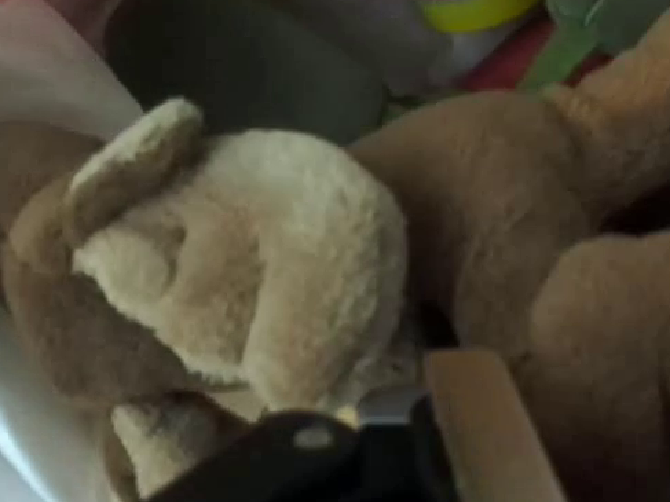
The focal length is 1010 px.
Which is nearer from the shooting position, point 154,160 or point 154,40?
point 154,160

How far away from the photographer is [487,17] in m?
0.269

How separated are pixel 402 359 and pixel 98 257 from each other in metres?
0.048

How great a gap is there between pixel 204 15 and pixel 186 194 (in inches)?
5.10

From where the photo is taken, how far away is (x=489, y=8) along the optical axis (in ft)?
0.872

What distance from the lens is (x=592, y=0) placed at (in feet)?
0.796

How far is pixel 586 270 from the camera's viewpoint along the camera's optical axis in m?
0.125

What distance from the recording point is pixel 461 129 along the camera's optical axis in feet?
0.508

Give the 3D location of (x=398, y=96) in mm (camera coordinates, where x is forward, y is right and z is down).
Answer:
(285, 18, -44)

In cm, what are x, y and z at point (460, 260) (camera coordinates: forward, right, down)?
(14.9, 1.8, 0.1)

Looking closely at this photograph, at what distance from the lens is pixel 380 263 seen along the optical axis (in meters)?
0.142

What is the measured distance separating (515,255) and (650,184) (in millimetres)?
26

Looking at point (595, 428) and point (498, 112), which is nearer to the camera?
point (595, 428)

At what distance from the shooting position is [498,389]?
0.400 feet

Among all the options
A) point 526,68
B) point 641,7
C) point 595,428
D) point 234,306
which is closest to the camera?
point 595,428

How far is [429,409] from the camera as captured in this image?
4.78 inches

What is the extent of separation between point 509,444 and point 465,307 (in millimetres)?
39

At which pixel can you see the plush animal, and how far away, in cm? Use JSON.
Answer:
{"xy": [497, 197], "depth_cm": 14.9}
